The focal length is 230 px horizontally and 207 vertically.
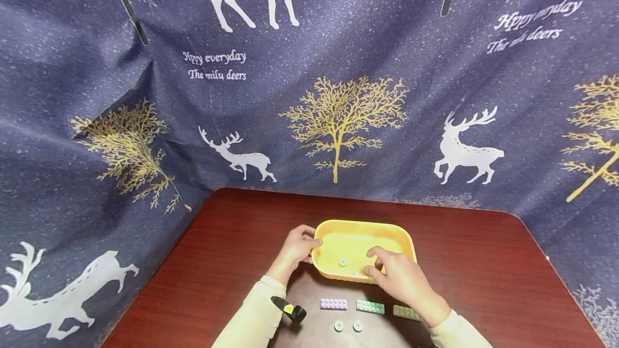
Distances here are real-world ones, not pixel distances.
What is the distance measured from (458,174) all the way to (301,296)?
54.1 centimetres

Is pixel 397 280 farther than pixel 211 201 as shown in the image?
No

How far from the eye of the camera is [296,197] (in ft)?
2.70

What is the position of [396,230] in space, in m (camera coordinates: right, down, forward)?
(0.218, 0.159, 0.576)

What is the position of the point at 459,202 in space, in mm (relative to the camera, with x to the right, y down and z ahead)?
(456, 96, 698)

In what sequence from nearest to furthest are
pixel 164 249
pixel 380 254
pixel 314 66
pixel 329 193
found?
pixel 314 66 → pixel 380 254 → pixel 164 249 → pixel 329 193

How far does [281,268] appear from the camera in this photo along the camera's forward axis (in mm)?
465

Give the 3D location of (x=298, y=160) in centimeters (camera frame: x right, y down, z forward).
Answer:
(-3.6, -4.5, 65.8)

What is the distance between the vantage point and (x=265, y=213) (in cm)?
75.6

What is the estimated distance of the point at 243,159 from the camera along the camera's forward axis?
2.259ft

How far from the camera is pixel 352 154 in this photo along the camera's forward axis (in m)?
0.61

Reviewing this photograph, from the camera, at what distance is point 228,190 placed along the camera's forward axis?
849mm

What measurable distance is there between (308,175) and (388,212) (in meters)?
0.29

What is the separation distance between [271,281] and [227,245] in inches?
10.54

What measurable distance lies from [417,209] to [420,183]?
114 mm

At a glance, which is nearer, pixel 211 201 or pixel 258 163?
pixel 258 163

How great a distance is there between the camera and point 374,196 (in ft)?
2.47

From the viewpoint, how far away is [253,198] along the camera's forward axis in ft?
2.69

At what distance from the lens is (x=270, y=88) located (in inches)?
18.14

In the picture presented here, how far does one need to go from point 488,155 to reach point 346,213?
1.381 feet

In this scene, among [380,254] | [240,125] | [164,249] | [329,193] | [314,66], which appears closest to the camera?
[314,66]

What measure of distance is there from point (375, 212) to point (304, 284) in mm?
333

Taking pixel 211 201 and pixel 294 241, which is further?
pixel 211 201
